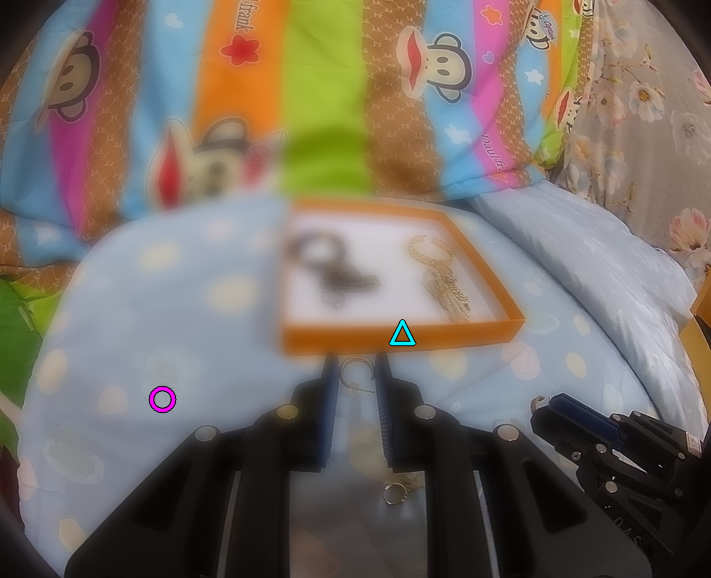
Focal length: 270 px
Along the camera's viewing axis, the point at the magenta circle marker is 139 mm out.
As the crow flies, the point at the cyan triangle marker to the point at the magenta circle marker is 175 mm.
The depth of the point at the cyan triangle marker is 188 mm.
